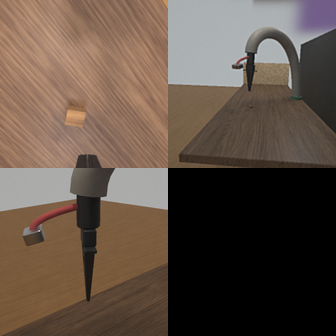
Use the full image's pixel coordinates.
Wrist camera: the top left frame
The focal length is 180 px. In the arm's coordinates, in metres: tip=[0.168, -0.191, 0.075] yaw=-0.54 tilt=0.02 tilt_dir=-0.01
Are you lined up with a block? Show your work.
Block: at (75, 116)
Spot straight below the gripper: (82, 114)
Gap right in the image: about -0.010 m
Gap up in the image: about -0.003 m
Image right, in the arm's axes = (cos(yaw), sin(yaw)) = (cos(-0.54), sin(-0.54)) = (0.858, -0.514)
Image up, in the arm's axes = (-sin(yaw), cos(yaw)) = (0.514, 0.858)
Move = gap right * image right + gap up * image up = -0.010 * (0.858, -0.514) + (-0.003) * (0.514, 0.858) = (-0.010, 0.003) m
Goal = tip + move = (0.168, -0.191) + (-0.010, 0.003) = (0.158, -0.188) m
Length of the move = sqrt((-0.010)^2 + 0.003^2) = 0.010 m
Lined up (within 0.02 m)? 0.010 < 0.02, so yes
